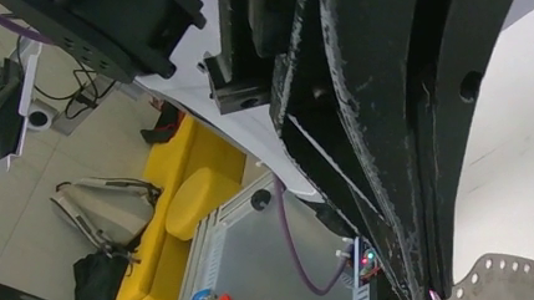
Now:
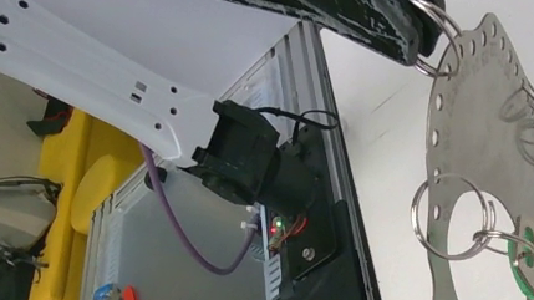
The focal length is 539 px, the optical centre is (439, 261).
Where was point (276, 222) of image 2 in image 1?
[368, 254]
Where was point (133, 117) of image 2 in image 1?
[269, 154]
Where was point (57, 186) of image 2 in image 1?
[158, 190]
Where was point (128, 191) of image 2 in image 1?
[233, 207]
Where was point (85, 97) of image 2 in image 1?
[235, 135]
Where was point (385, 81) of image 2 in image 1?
[484, 138]
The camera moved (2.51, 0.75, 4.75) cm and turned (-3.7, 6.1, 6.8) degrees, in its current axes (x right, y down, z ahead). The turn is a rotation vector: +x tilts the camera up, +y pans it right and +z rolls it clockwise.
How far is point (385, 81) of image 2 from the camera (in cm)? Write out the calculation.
In image 1: (484, 138)
Lens distortion: small
Corrected for the turn = (484, 138) rotated by (3.7, -6.1, -6.8) degrees = (410, 100)
Shift in x = 410 - 385 = 25 px
Pixels from centre = 410 - 439 = -29 px
Depth = (focal length * move right - pixels from centre * move ahead) / shift = (539 * 2.51 - (-29) * 4.75) / 25 = (1352.89 - (-137.75)) / 25 = 1490.64 / 25 = 59.6 cm
